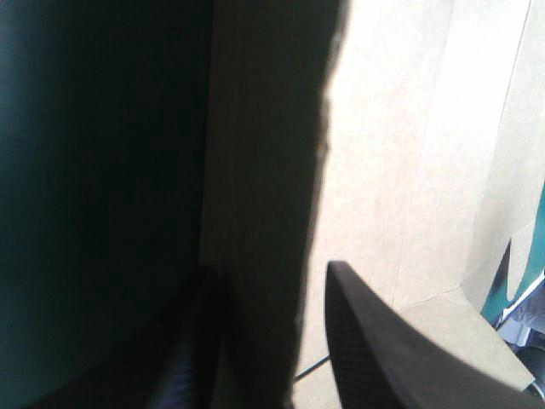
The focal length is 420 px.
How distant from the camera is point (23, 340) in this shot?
12.4 centimetres

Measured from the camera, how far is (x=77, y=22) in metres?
0.112

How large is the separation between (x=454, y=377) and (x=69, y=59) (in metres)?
0.113

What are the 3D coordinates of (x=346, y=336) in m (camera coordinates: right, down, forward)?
(0.017, 0.034, 0.094)

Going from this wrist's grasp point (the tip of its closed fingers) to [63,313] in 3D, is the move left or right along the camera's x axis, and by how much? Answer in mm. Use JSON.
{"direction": "left", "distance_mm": 65}

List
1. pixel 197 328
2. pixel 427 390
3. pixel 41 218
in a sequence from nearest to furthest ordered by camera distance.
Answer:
1. pixel 427 390
2. pixel 197 328
3. pixel 41 218

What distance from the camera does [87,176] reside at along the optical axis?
0.124 m

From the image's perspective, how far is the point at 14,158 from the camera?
110 mm

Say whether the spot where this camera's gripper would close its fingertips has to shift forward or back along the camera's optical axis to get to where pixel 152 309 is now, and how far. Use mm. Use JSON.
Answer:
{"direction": "forward", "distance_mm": 33}

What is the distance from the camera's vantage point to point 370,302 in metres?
0.093

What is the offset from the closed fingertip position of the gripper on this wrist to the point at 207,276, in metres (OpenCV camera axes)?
(-0.017, -0.008, -0.014)

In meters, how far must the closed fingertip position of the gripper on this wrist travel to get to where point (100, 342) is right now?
0.065

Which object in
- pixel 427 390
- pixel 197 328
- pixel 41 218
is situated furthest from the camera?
pixel 41 218

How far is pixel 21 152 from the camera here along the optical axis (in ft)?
0.365

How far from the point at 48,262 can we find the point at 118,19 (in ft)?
0.238

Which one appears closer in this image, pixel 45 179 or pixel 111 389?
pixel 111 389

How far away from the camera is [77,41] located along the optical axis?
11.3 centimetres

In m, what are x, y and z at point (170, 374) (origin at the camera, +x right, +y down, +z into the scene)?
(-0.016, 0.030, 0.067)

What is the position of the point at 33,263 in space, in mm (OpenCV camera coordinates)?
(-67, 23, 121)

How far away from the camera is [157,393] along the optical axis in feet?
0.202

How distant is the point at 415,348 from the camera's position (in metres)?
0.075

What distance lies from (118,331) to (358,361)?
93 millimetres

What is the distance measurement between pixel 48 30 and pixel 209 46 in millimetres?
49

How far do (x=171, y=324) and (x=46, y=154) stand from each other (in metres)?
0.063

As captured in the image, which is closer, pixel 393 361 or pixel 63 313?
pixel 393 361

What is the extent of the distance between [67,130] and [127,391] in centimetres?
7.9

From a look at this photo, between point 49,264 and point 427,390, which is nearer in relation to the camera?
point 427,390
